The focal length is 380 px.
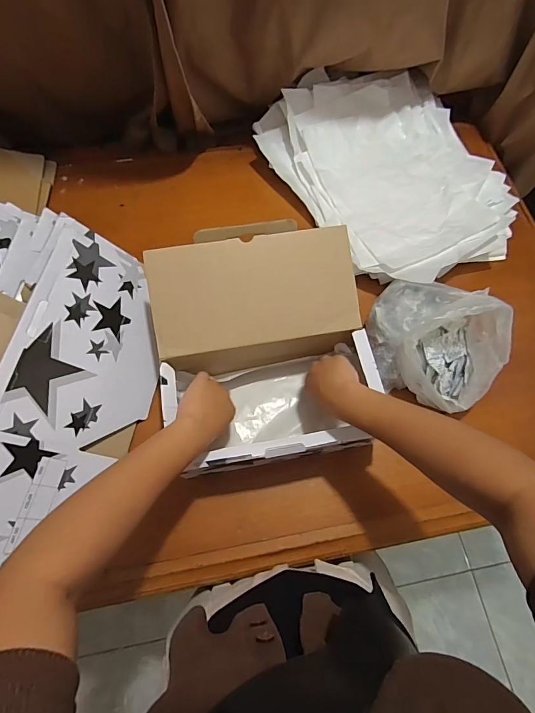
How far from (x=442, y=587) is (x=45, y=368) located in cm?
119.2

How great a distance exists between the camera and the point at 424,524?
52.4 cm

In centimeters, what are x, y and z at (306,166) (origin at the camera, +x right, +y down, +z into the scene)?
(7.3, -35.4, 70.8)

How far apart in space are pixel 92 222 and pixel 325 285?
45.5 cm

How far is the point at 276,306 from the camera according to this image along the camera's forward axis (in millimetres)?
528

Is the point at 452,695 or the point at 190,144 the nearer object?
the point at 452,695

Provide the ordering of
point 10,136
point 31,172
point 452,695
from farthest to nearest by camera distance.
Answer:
point 10,136 > point 31,172 > point 452,695

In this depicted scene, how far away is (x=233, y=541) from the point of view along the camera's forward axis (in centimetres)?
51.2

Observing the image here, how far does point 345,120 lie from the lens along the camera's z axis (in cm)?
74.1

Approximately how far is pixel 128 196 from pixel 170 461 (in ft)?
1.87

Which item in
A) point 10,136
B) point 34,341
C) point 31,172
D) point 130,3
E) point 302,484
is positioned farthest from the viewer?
point 10,136

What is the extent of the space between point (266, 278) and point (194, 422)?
0.737 feet

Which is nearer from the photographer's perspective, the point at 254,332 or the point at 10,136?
the point at 254,332

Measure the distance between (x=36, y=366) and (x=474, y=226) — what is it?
0.70m

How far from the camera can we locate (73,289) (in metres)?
0.50

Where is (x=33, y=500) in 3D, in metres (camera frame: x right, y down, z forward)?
(-0.279, 0.172, 0.445)

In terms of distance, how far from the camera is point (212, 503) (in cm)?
52.5

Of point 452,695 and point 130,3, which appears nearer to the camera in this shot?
point 452,695

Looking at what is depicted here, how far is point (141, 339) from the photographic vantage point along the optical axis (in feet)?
1.86

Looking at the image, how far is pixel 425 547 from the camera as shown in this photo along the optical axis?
1.14 meters

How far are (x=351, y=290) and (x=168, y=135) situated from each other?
0.55 meters

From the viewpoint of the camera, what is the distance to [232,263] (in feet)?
1.69

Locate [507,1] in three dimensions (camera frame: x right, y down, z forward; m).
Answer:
(0.396, -0.586, 0.632)
